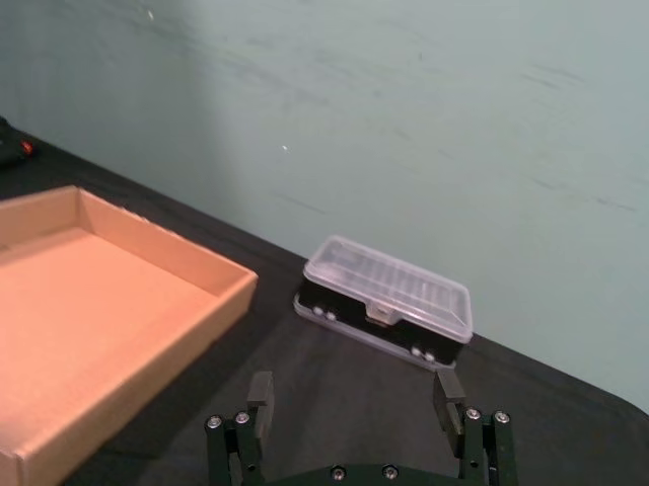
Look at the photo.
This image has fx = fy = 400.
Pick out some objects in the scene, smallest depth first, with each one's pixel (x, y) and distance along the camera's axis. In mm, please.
brown cardboard box: [102, 306]; 308 mm
clear plastic box: [391, 290]; 367 mm

